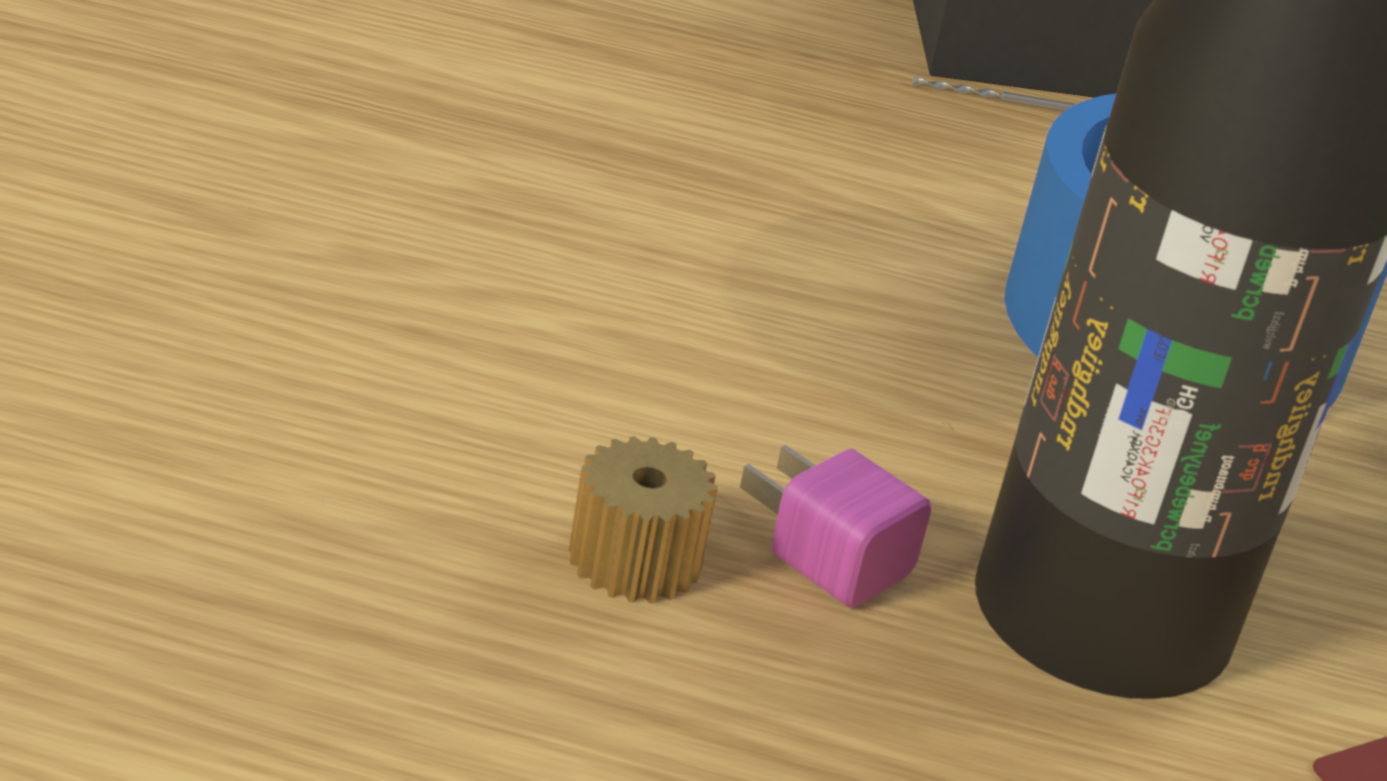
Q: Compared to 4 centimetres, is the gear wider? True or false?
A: false
